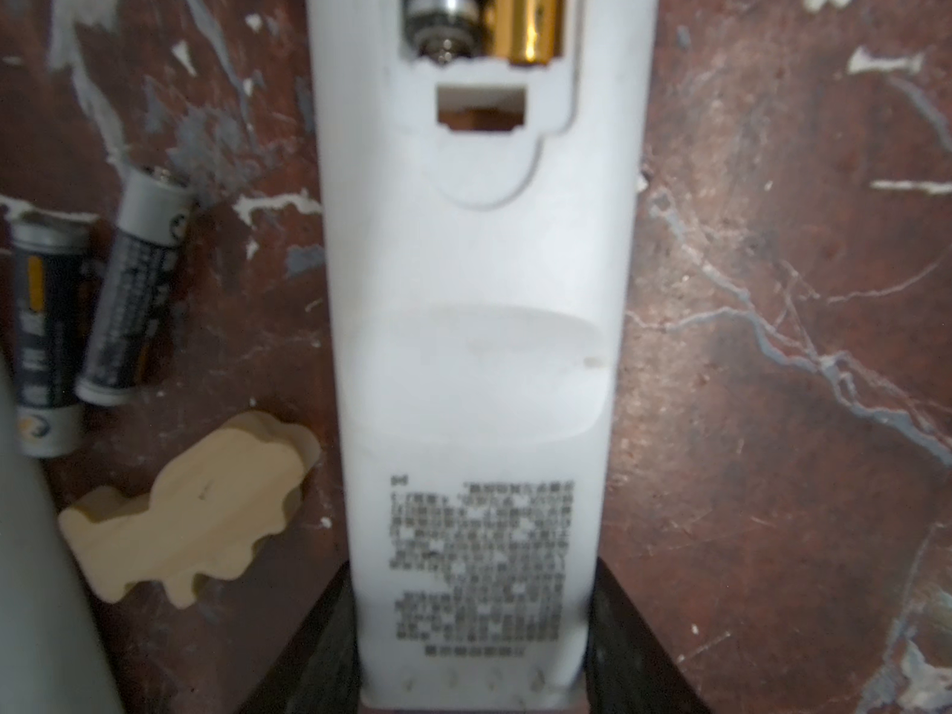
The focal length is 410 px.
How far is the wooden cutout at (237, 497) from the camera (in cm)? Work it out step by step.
True span ~ 5.7 cm
Edges: (86, 577), (320, 454)
Span in the image = sqrt((320 - 86)**2 + (577 - 454)**2) = 264 px
Distance = focal length * true span / span in the image = 410 * 5.7 / 264 = 8.9 cm
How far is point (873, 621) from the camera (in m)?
0.100
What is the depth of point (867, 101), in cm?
7.1
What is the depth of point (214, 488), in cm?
8.2
